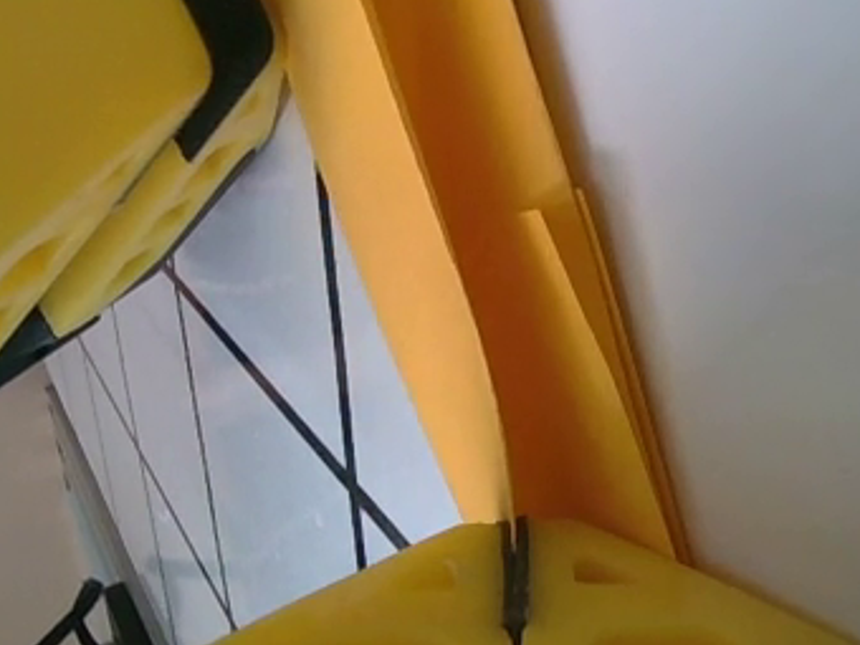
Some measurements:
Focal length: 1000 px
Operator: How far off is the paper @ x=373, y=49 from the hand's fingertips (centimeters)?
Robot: 5.1
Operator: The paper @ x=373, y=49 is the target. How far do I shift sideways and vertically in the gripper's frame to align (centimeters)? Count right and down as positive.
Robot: [-1.3, -4.5]
